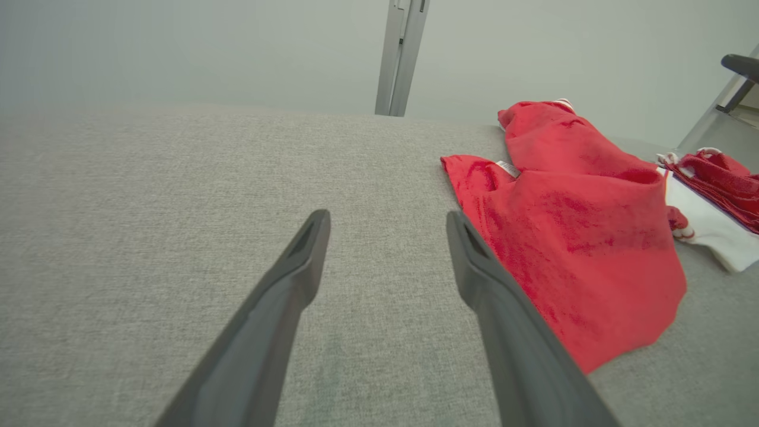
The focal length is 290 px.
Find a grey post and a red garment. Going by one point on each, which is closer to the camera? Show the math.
Grey post: pixel (401, 53), depth ≈ 62.7 cm
Red garment: pixel (569, 237), depth ≈ 18.1 cm
Compare the depths: 18.1 < 62.7
Closer to the camera: red garment
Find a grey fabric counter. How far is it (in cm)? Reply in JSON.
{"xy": [148, 237], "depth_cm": 17.5}
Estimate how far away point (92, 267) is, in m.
0.156
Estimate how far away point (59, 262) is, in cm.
15.4
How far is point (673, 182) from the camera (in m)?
0.360
